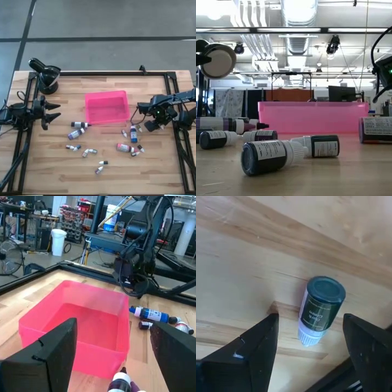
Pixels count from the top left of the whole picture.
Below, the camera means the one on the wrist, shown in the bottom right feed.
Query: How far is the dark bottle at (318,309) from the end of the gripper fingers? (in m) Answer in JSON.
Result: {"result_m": 0.029}
